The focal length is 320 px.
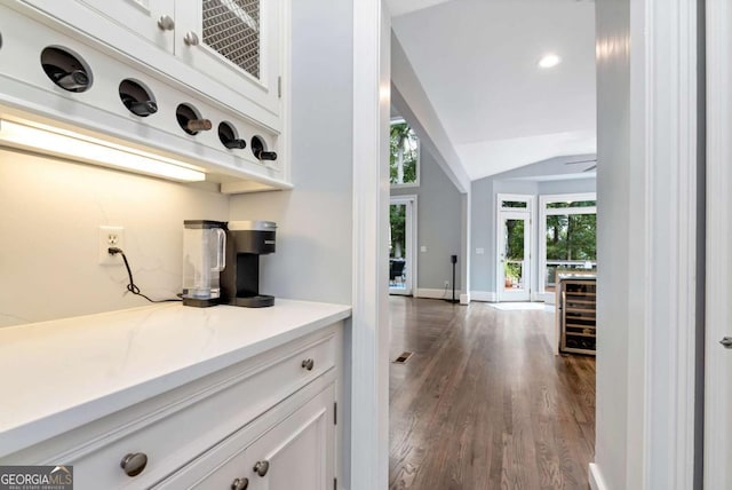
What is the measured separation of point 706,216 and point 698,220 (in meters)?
0.02

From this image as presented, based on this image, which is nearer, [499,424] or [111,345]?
[111,345]

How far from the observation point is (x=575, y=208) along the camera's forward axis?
22.1ft

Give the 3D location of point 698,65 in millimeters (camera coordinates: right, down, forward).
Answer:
(952, -513, 923)

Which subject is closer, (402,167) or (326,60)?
(326,60)

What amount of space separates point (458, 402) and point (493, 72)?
261 cm

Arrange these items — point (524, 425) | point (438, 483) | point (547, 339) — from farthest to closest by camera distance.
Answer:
point (547, 339) → point (524, 425) → point (438, 483)

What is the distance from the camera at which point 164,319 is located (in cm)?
97

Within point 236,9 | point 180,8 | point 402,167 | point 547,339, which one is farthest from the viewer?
point 402,167

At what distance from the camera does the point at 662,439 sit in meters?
0.94

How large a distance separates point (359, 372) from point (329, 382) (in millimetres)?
135

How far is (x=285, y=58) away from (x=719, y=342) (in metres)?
1.72

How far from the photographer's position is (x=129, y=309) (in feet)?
3.71

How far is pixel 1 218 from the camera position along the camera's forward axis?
85cm

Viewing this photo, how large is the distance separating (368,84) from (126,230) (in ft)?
3.35

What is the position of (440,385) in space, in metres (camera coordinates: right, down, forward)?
(0.62, 1.16, 2.67)

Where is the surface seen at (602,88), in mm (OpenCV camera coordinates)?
(1087, -718, 1483)

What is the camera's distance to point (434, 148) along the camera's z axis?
397cm

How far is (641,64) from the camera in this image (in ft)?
3.24

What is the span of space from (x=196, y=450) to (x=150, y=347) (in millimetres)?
237

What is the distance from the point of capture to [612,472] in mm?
1326

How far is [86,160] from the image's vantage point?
1.03 meters

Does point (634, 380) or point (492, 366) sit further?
point (492, 366)
